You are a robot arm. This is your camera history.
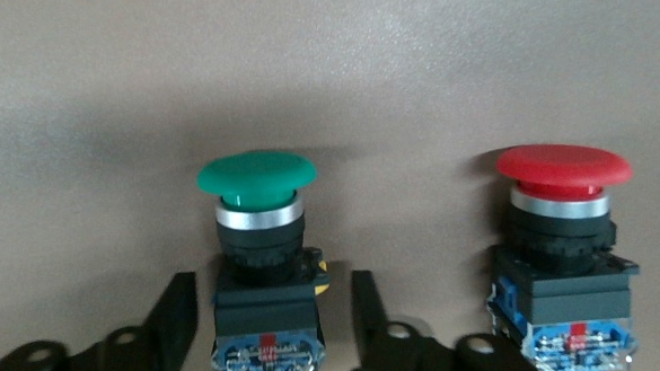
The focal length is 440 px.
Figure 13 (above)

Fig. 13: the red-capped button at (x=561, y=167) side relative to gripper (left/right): right
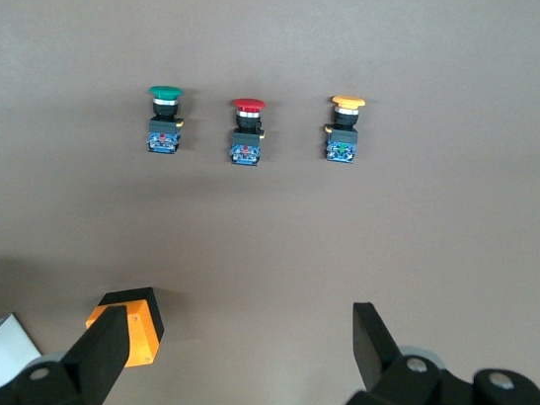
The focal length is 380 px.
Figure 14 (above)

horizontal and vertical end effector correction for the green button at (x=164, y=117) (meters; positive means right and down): [-0.108, -0.090]
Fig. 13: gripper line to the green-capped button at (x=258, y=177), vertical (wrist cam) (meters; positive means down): -0.049
